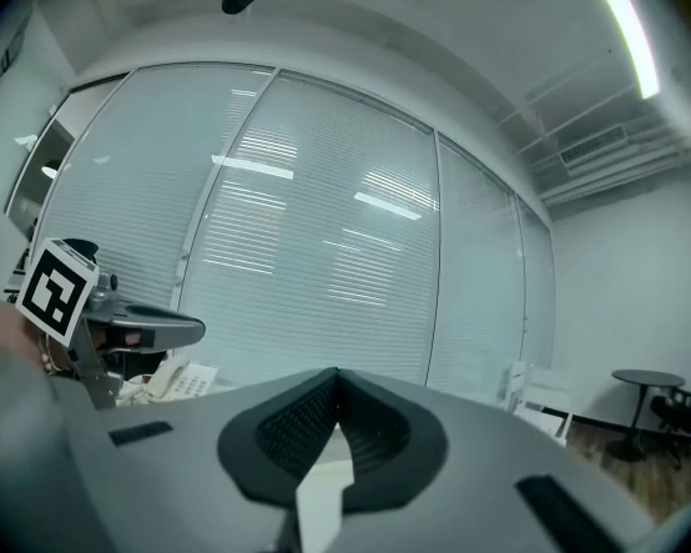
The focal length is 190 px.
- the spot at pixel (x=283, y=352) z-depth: 65.2 cm
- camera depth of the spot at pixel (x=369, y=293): 78.8 cm
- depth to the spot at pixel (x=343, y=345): 72.7 cm
